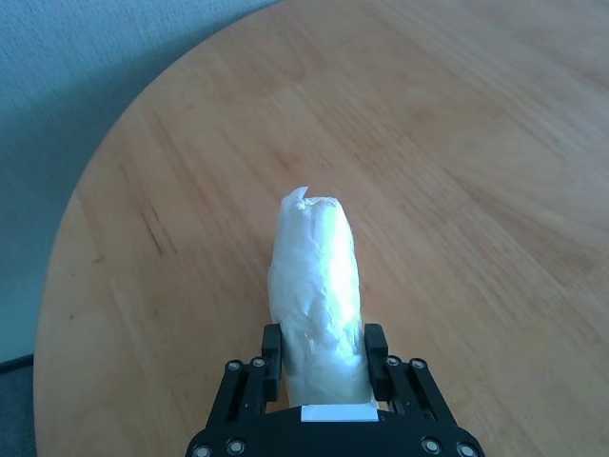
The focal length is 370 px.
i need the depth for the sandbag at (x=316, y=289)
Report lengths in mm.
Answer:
The camera is 165 millimeters from the sandbag at (x=316, y=289).
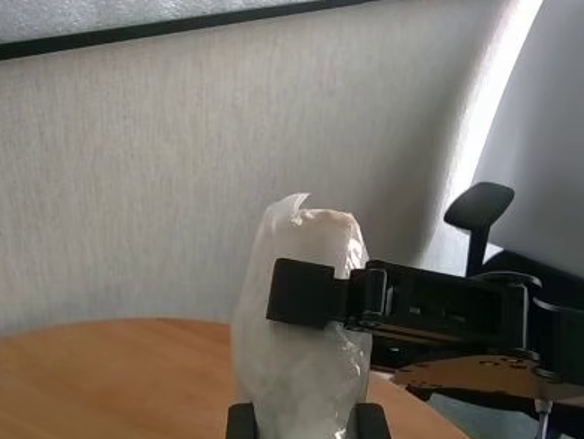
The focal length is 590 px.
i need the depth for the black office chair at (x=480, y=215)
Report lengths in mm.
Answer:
The camera is 1135 millimeters from the black office chair at (x=480, y=215).
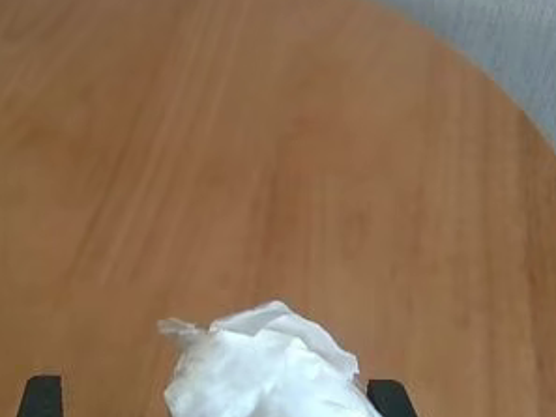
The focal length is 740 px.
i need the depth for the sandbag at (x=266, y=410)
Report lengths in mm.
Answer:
The camera is 136 millimeters from the sandbag at (x=266, y=410).
